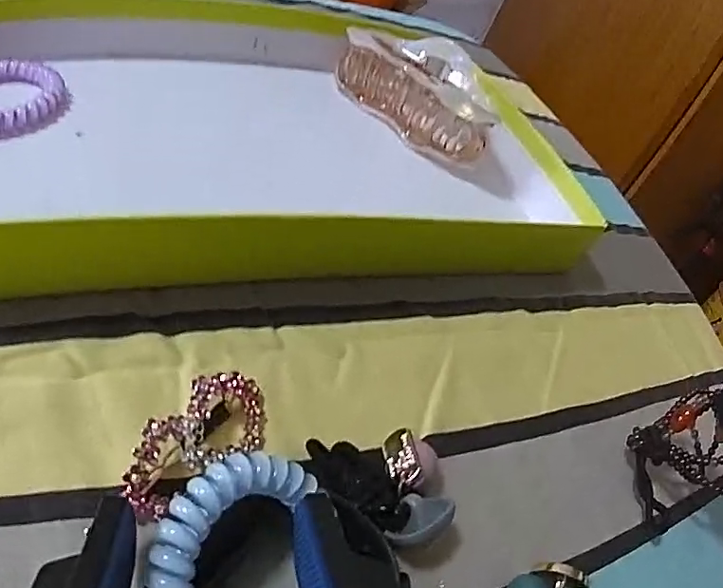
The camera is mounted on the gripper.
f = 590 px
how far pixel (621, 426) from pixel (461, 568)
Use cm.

Roughly 10.8 centimeters.

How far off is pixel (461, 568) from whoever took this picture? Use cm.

15.4 centimeters.

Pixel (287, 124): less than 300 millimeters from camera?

Yep.

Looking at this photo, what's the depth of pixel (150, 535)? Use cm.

Depth: 12.4 centimeters.

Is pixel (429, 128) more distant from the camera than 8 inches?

Yep.

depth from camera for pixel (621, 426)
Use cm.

Estimated at 22.3 centimeters.

